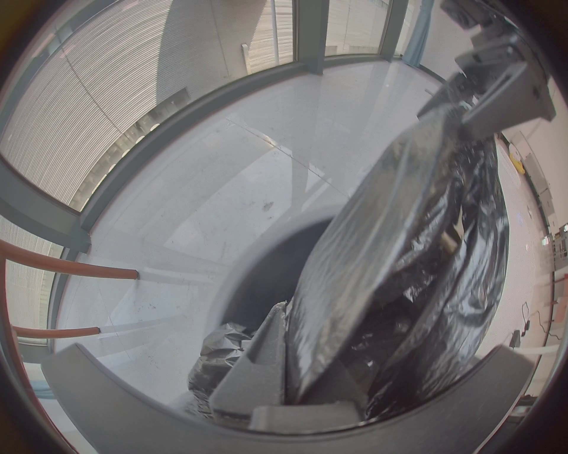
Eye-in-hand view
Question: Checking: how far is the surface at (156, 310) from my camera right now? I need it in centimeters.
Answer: roughly 30.0 cm

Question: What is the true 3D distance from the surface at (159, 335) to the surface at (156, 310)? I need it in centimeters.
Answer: roughly 6.6 cm

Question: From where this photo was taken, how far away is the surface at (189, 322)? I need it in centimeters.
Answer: roughly 29.5 cm

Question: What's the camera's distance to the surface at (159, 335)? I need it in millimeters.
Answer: roughly 276 mm

